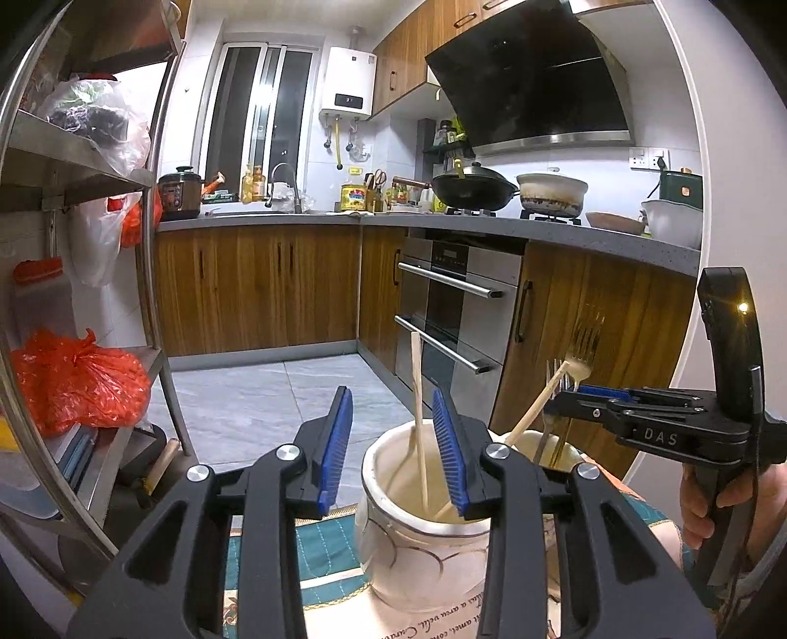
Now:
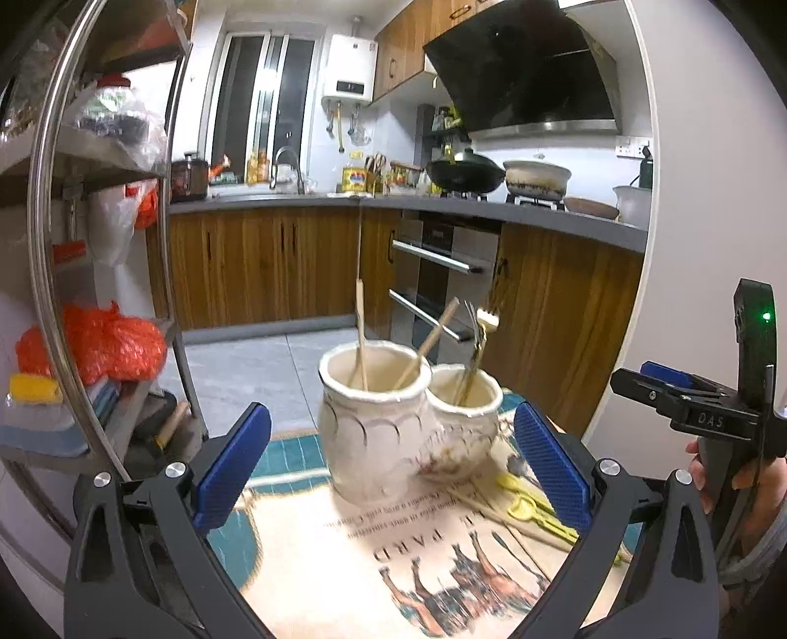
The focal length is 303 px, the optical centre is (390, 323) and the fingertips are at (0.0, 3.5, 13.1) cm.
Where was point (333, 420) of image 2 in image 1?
[390, 547]
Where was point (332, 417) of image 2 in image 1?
[389, 544]
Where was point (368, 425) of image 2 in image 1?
[449, 558]
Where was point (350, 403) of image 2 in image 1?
[420, 537]
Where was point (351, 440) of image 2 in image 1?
[419, 570]
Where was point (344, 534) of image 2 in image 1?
out of view
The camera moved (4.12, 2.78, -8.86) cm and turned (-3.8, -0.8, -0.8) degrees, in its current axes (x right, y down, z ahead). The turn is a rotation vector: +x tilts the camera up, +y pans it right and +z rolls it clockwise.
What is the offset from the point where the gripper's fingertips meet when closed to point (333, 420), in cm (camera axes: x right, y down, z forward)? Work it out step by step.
In image 1: (390, 547)
Lens distortion: too large to triangulate
Estimated depth ≈ 20.8 cm
Right of the camera ≈ -4.1 cm
Down from the camera ≈ 7.0 cm
From the fingertips = (right, down, depth) − fingertips = (-4.1, 7.0, 20.8) − (0.0, 3.5, 13.1) = (-4.1, 3.5, 7.7) cm
Would the fingertips close on that exact spot? no
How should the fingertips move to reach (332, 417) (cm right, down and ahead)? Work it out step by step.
In image 1: (389, 544)
Lens distortion: too large to triangulate
Estimated depth ≈ 20.9 cm
Right of the camera ≈ -4.2 cm
Down from the camera ≈ 6.8 cm
From the fingertips = (right, down, depth) − fingertips = (-4.2, 6.8, 20.9) − (0.0, 3.5, 13.1) = (-4.2, 3.3, 7.8) cm
Would the fingertips close on that exact spot? no
